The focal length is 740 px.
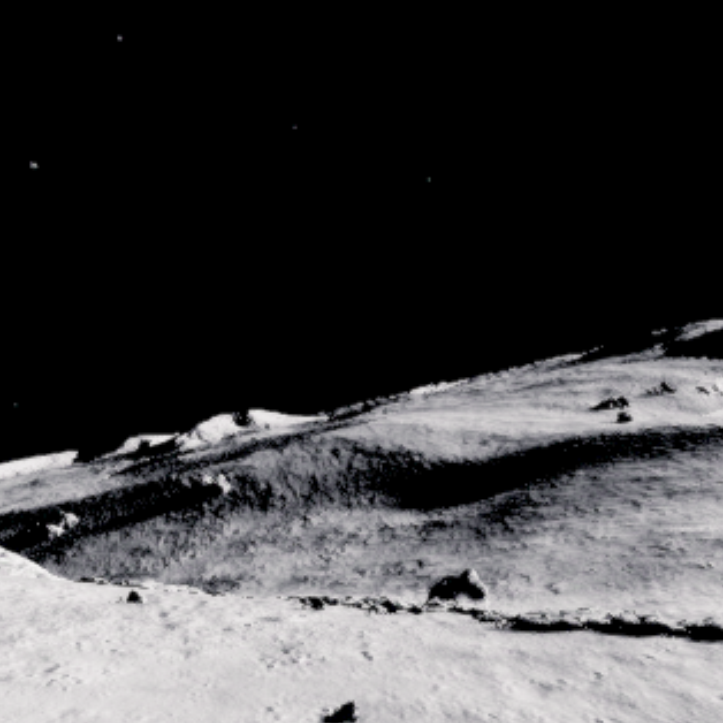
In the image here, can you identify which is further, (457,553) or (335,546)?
(335,546)

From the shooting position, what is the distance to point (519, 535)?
61.7 m

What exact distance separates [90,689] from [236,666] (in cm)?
352

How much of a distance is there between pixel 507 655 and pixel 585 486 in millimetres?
58008

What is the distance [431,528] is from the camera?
3120 inches

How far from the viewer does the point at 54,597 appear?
29.7m

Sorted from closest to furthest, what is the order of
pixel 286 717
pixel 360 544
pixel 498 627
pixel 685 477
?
1. pixel 286 717
2. pixel 498 627
3. pixel 685 477
4. pixel 360 544

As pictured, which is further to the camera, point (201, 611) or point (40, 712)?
point (201, 611)

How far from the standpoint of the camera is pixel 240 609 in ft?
90.9

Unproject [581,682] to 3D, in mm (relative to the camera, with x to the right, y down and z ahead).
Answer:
(5111, 7403, 16453)

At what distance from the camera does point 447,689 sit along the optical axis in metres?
16.4

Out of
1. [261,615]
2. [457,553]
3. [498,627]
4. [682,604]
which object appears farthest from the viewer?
[457,553]

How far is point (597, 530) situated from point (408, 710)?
4401cm

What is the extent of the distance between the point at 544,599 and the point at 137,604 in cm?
2193

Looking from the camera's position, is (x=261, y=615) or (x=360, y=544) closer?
(x=261, y=615)

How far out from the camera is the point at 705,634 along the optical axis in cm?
2048

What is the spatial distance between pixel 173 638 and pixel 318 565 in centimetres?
5331

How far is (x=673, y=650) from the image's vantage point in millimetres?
18611

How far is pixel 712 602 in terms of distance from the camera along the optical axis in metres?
33.1

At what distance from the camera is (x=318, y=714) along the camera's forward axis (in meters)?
14.8

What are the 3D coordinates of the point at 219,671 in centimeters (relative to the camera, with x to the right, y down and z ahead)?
(-327, 751, 1822)

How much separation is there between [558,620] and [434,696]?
24.9 feet

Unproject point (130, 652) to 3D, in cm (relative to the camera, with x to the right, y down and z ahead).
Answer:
(-588, 768, 2003)
